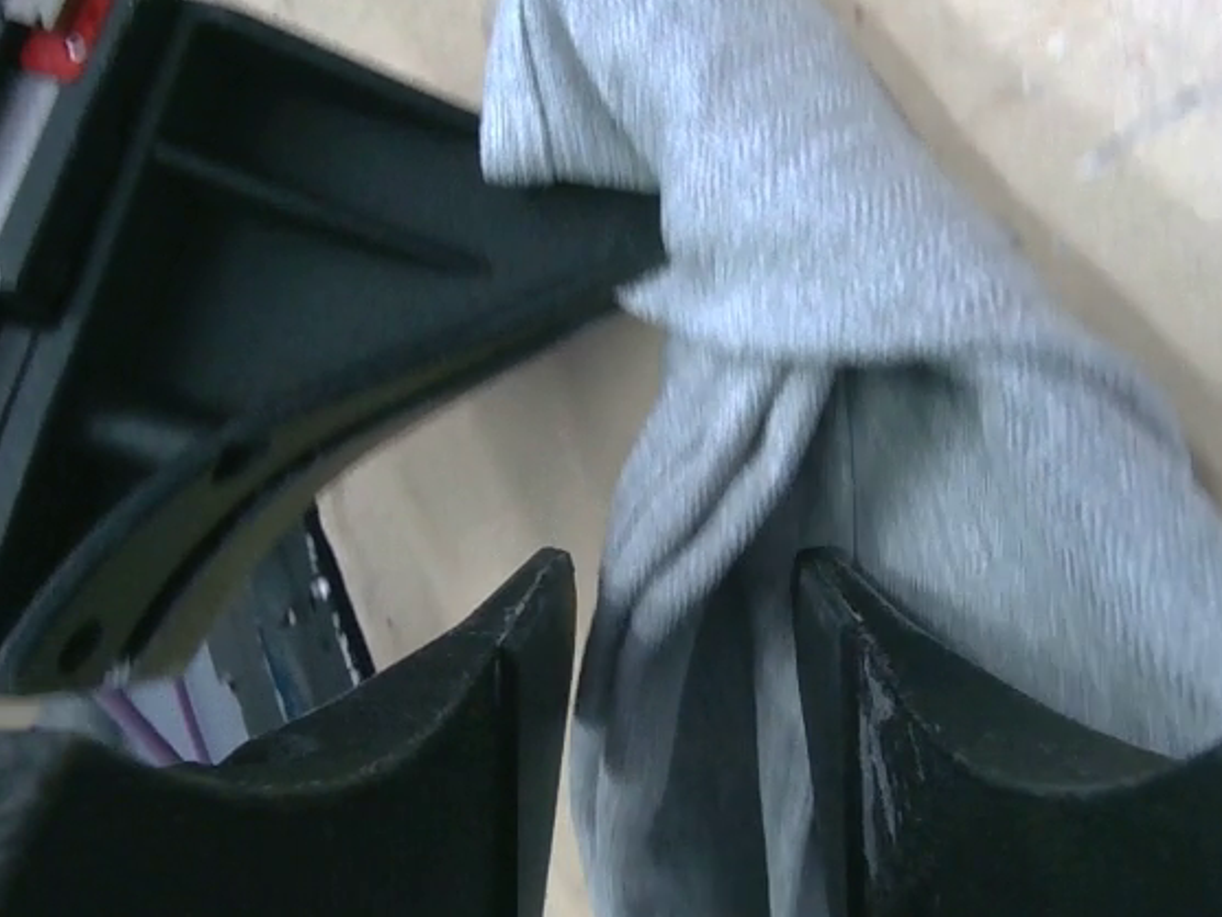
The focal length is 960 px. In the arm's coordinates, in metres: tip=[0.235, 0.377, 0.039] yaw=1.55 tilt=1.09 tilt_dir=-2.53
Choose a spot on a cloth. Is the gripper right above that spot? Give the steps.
Cloth: at (898, 417)
Going straight down, the gripper lands at: (683, 565)
Error right in the picture ≈ 0.032 m
Error up in the picture ≈ 0.024 m
Picture right, in the arm's axes = (cos(yaw), sin(yaw)) = (cos(1.55), sin(1.55)) = (0.021, 1.000)
Picture up, in the arm's axes = (-sin(yaw), cos(yaw)) = (-1.000, 0.021)
Move = error right * picture right + error up * picture up = 0.032 * (0.021, 1.000) + 0.024 * (-1.000, 0.021) = (-0.023, 0.033) m
Target = tip + move = (0.235, 0.377) + (-0.023, 0.033) = (0.212, 0.410) m
Length of the move = sqrt((-0.023)^2 + 0.033^2) = 0.040 m
Lined up (within 0.02 m)? 0.040 >= 0.02, so no
